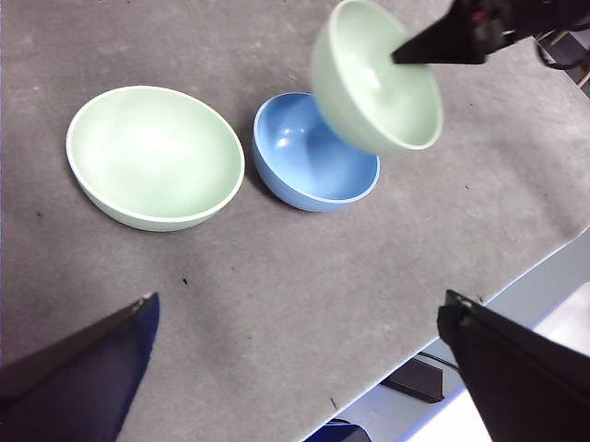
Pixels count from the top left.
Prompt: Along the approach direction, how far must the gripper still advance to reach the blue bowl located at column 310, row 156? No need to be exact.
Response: about 35 centimetres

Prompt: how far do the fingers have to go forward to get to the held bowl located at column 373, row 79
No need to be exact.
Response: about 34 centimetres

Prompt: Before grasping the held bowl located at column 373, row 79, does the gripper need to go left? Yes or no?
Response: no

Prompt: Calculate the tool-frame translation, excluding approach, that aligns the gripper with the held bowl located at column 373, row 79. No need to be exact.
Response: 7 centimetres right, then 6 centimetres up

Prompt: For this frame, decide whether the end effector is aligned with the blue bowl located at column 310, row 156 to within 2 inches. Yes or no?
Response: yes

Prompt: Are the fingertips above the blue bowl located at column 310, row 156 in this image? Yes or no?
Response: no

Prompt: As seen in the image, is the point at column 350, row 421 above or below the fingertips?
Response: below

